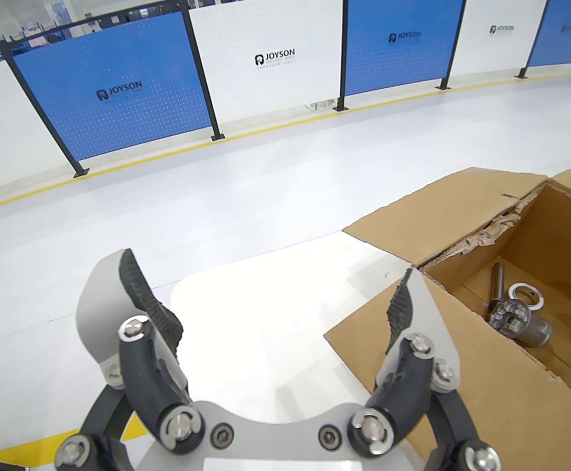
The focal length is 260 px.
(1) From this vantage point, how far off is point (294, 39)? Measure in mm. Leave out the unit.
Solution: 2484
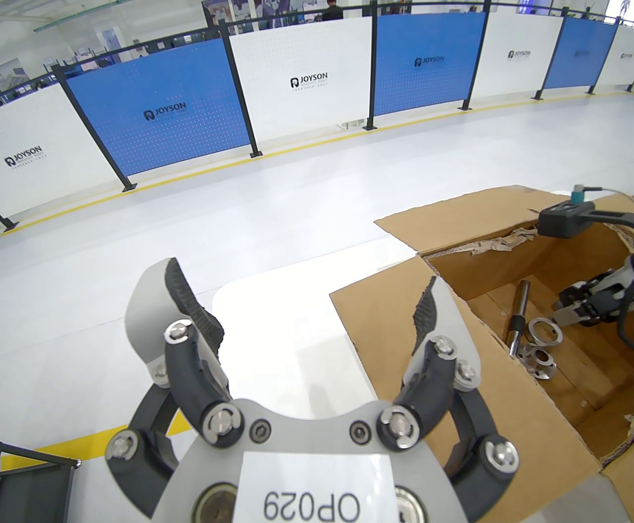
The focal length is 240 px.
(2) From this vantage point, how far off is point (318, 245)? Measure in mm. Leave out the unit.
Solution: 1523
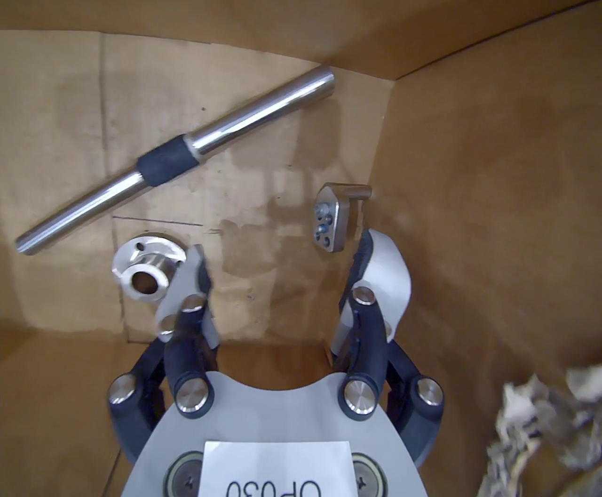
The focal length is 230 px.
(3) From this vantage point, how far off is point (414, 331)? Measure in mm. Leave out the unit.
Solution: 107
